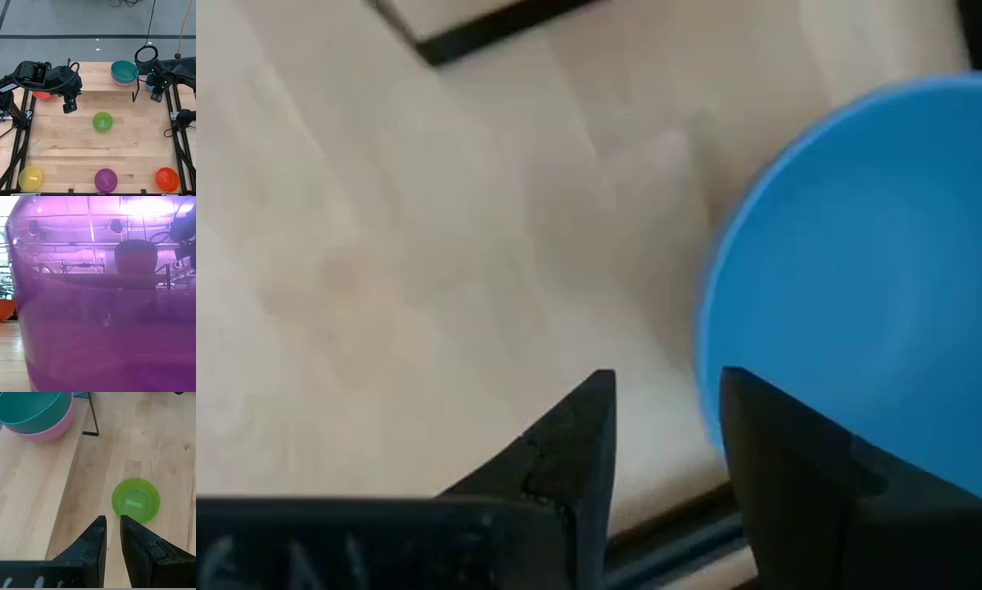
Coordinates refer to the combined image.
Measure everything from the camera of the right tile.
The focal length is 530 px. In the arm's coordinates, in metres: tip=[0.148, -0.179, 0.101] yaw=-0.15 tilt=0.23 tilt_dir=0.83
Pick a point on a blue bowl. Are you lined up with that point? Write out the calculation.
Blue bowl: pixel (906, 280)
Where the gripper would land: (601, 301)
Gap right in the image ~ 0.127 m
Gap up in the image ~ 0.008 m
Image right, in the arm's axes = (cos(yaw), sin(yaw)) = (cos(-0.15), sin(-0.15)) = (0.989, -0.149)
Image up, in the arm's axes = (-sin(yaw), cos(yaw)) = (0.149, 0.989)
Move = gap right * image right + gap up * image up = 0.127 * (0.989, -0.149) + 0.008 * (0.149, 0.989) = (0.127, -0.011) m
Goal = tip + move = (0.148, -0.179) + (0.127, -0.011) = (0.275, -0.190) m
Length of the move = sqrt(0.127**2 + (-0.011)**2) = 0.127 m
Lined up (within 0.02 m)? 0.127 >= 0.02, so no
